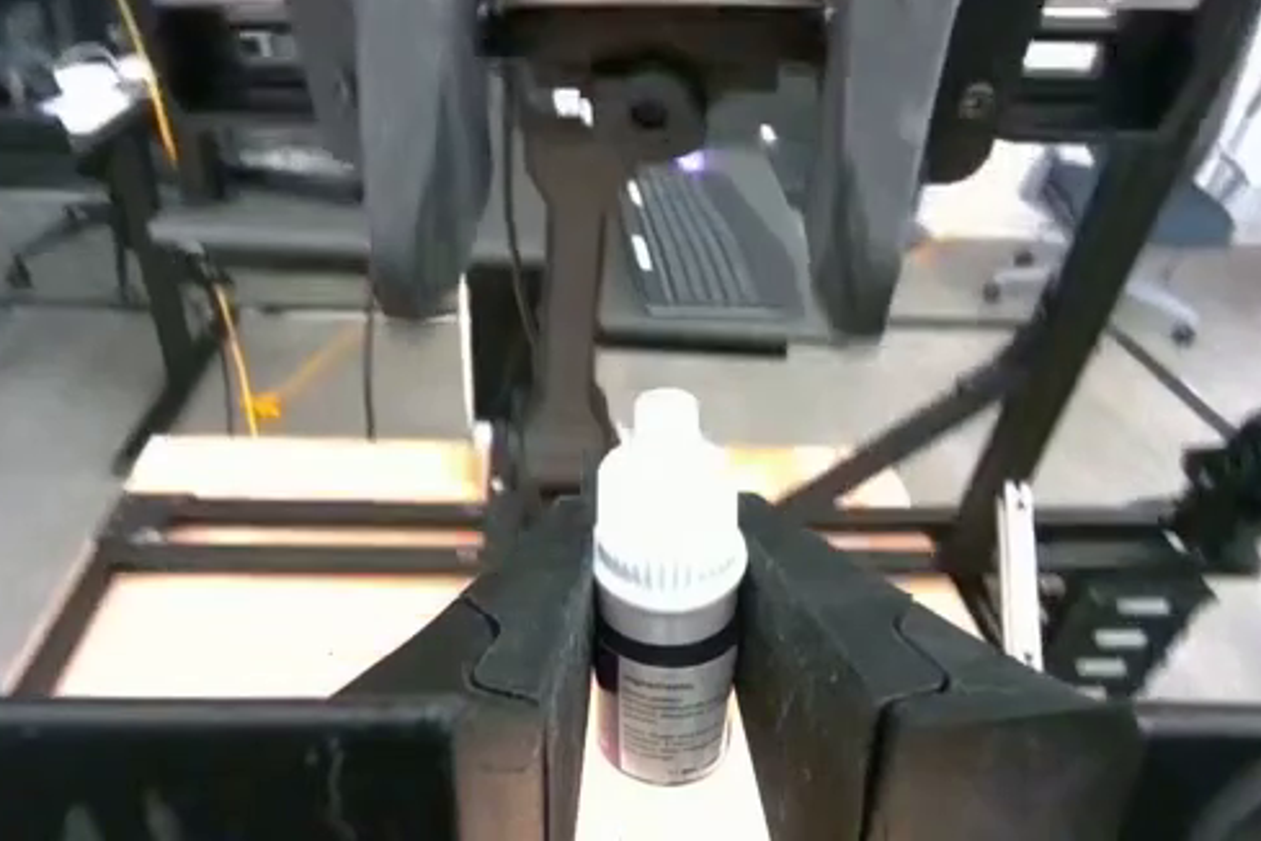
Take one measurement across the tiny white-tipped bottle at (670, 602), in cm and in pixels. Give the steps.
Real size ≈ 4.8 cm
Edge pixels: (670, 390), (670, 782)
Size in pixels = 782 - 390 = 392 px
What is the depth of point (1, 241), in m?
2.901
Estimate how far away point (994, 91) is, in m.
0.136
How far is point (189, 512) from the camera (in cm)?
72.1
